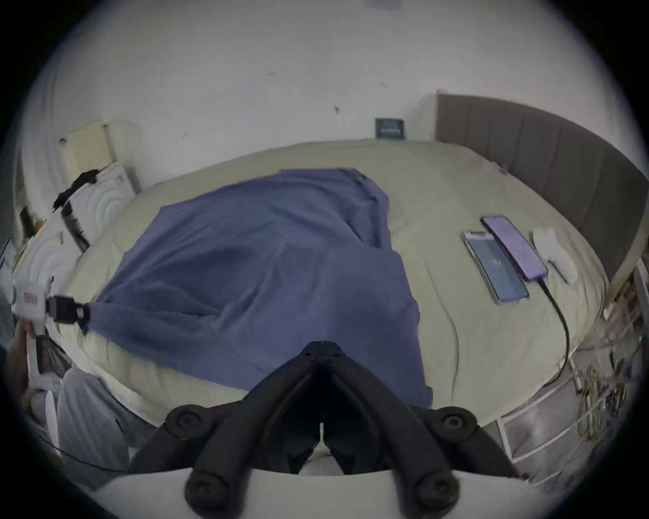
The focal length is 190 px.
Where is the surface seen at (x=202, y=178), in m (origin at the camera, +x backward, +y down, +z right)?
(-0.703, -0.367, -0.549)

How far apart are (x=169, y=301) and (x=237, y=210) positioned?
0.222m

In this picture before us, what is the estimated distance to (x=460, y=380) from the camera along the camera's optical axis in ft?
0.422

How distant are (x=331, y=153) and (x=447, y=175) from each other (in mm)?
419

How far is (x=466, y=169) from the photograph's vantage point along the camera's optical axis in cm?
43.6

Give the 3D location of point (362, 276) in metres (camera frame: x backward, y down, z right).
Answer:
(-0.211, 0.018, 0.042)

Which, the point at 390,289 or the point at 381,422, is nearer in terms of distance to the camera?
the point at 381,422

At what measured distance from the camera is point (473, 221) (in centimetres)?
28.6

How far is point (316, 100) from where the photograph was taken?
2.690 ft

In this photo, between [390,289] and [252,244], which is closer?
[390,289]

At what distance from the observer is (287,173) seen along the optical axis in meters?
0.436

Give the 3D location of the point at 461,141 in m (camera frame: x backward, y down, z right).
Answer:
(-0.630, -0.553, 0.636)

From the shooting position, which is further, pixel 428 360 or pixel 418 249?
pixel 418 249

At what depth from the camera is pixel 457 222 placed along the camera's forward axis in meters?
0.288

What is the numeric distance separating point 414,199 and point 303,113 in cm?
92.6

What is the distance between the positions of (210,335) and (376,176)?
466 mm

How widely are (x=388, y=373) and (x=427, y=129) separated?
1.320 metres

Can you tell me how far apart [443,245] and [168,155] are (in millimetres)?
1610

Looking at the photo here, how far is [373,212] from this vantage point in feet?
0.984

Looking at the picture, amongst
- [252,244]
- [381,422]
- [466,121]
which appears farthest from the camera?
[466,121]

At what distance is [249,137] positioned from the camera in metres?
0.941

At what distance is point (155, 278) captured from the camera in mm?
235

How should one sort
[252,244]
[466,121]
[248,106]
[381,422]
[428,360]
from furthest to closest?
1. [248,106]
2. [466,121]
3. [252,244]
4. [428,360]
5. [381,422]
